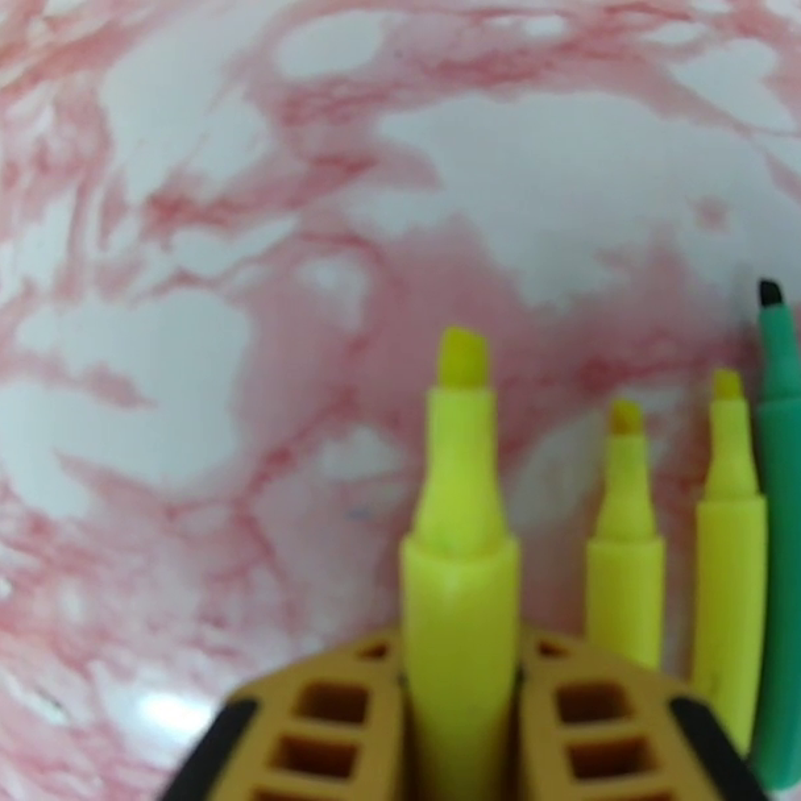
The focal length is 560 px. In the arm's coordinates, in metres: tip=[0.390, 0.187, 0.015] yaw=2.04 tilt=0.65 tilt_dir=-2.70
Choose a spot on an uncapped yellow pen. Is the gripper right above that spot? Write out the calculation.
Uncapped yellow pen: pixel (457, 526)
Going straight down, the gripper lands at: (481, 653)
Offset right in the picture ≈ -0.003 m
Offset up in the picture ≈ 0.026 m
Picture right, in the arm's axes = (cos(yaw), sin(yaw)) = (cos(2.04), sin(2.04)) = (-0.452, 0.892)
Picture up, in the arm's axes = (-sin(yaw), cos(yaw)) = (-0.892, -0.452)
Move = offset right · picture right + offset up · picture up = -0.003 · (-0.452, 0.892) + 0.026 · (-0.892, -0.452) = (-0.022, -0.014) m
Goal = tip + move = (0.390, 0.187) + (-0.022, -0.014) = (0.368, 0.173) m
Distance to move = √((-0.022)² + (-0.014)²) = 0.026 m
Lined up (within 0.02 m)? 0.026 ≥ 0.02, so no
